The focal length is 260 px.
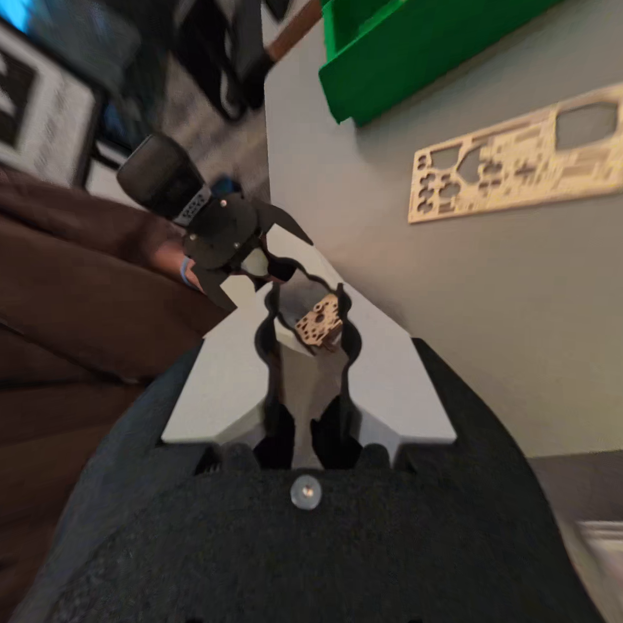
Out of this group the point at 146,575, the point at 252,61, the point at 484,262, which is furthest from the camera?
the point at 252,61

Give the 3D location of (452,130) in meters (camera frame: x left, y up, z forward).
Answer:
(-0.157, 0.202, 0.292)

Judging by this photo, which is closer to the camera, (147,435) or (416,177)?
(147,435)

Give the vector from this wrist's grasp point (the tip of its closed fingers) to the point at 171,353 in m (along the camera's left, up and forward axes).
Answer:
(0.180, -0.070, 0.185)

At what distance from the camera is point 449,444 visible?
6.2 centimetres

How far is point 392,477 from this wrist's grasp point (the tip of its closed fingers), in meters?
0.113

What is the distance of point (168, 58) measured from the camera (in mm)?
2967

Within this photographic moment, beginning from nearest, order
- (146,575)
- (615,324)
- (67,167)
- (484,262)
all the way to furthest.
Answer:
(146,575), (615,324), (484,262), (67,167)

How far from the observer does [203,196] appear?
0.726ft

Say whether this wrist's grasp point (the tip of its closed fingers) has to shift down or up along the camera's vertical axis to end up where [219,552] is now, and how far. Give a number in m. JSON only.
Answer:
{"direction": "down", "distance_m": 0.054}

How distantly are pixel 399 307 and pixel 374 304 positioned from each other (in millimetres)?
30

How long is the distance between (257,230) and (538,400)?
0.273m

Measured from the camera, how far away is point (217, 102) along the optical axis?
3.329 feet

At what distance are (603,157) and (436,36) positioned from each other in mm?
201

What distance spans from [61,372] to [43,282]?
95 mm

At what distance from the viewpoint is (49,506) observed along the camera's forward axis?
22.9cm

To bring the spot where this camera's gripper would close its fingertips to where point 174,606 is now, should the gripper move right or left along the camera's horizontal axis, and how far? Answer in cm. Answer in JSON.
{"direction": "left", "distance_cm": 1.9}

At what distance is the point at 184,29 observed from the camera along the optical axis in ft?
2.387

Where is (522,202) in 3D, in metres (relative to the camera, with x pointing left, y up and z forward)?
(-0.192, 0.099, 0.238)

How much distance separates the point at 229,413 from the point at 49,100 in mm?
693

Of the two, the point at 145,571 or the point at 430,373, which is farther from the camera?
the point at 430,373

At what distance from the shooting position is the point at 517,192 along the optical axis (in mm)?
241

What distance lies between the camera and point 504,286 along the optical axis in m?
0.237

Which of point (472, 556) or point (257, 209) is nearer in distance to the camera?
point (472, 556)

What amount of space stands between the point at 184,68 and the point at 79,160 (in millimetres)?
685

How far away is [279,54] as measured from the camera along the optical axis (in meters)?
0.535

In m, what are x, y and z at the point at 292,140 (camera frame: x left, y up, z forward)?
(0.032, 0.295, 0.453)
